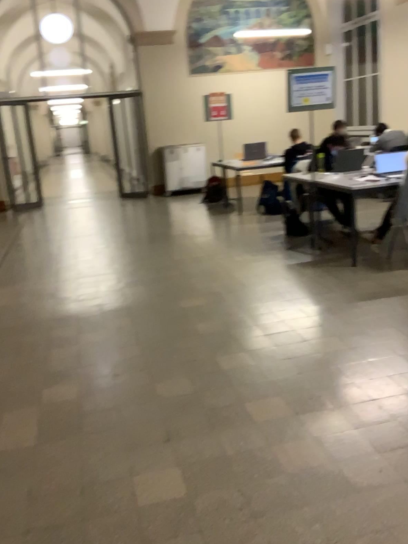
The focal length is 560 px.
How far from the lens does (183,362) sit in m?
3.37

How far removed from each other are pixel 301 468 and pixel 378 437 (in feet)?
1.31

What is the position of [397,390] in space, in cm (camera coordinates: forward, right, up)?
(279, 96, -59)

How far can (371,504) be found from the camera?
202cm

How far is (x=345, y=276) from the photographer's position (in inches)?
187

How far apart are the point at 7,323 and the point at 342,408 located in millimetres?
2734

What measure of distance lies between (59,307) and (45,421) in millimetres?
1877

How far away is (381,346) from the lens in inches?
131

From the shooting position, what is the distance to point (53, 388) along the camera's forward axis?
3157mm

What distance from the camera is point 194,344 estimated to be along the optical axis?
3.63 metres

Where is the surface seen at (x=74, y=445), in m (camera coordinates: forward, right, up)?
(2.56, -0.59, -0.79)

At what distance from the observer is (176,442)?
8.25ft

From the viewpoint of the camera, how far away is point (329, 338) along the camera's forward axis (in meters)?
3.51

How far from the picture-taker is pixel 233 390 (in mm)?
2954

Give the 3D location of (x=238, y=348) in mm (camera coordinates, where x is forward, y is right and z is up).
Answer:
(3490, 215, -479)
